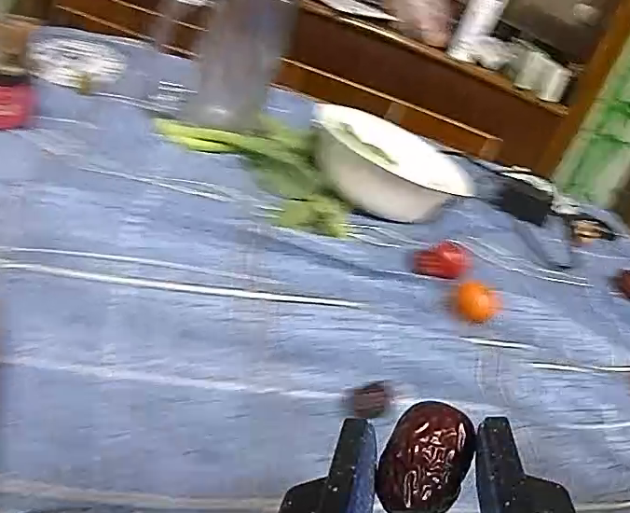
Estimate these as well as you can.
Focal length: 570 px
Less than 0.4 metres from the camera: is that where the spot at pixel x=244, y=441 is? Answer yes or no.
yes
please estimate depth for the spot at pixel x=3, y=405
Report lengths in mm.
approximately 221 millimetres
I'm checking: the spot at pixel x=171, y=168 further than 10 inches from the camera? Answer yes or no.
yes
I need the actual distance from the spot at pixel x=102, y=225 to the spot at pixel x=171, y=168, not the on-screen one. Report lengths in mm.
approximately 108 millimetres
